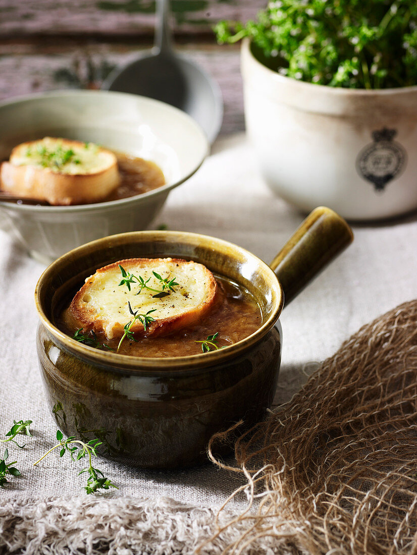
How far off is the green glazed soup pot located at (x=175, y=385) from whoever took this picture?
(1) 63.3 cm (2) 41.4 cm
2
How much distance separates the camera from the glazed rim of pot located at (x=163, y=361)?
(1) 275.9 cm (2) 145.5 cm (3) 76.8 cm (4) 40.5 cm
4
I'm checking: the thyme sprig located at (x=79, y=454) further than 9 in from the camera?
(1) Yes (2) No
1
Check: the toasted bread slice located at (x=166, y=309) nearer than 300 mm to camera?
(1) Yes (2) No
2
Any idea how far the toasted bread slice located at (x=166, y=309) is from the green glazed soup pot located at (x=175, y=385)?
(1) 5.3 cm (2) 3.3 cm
1
